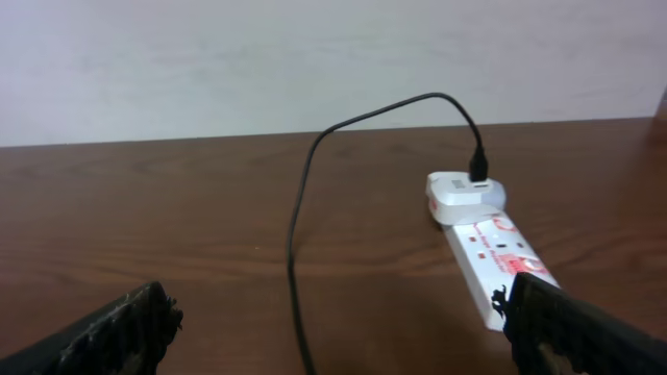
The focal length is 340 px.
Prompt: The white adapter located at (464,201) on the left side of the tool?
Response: No.

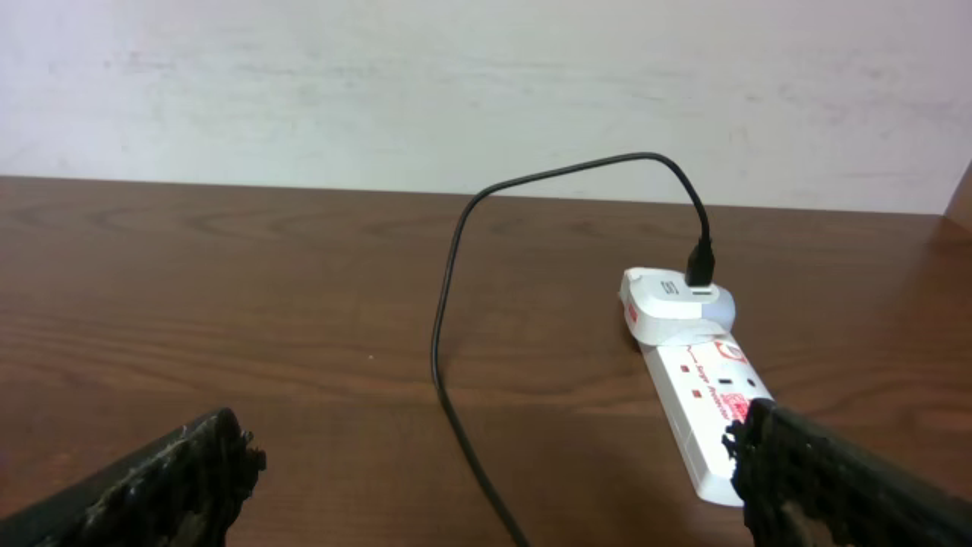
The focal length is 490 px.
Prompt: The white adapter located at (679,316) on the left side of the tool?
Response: No.

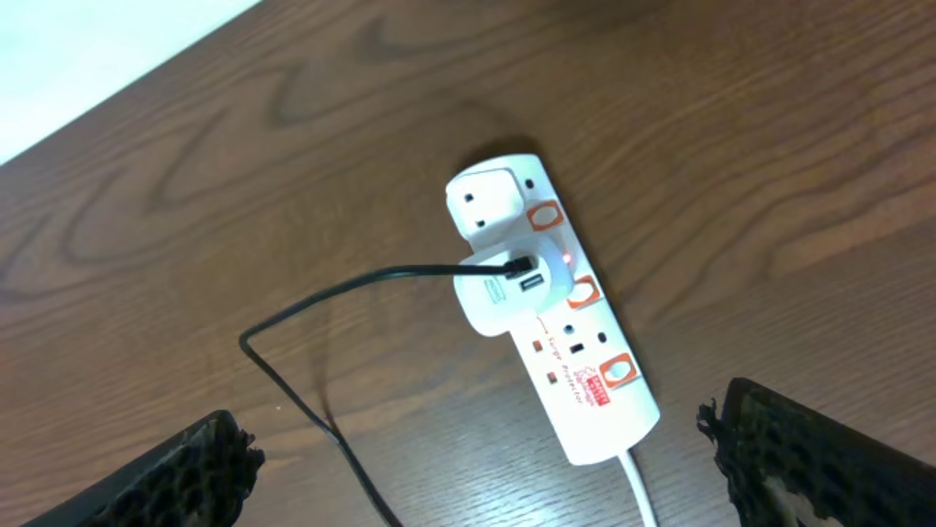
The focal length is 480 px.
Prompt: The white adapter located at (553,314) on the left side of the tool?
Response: No.

